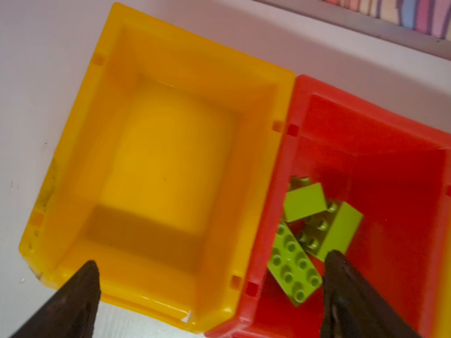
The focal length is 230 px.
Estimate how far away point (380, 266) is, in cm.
17.4
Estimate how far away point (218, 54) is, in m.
0.145
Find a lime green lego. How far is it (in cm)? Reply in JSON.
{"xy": [291, 266], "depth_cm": 18.0}
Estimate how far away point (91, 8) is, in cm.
21.9
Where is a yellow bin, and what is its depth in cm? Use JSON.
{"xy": [150, 202], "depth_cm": 20.3}
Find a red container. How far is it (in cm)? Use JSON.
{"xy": [382, 163], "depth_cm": 19.5}
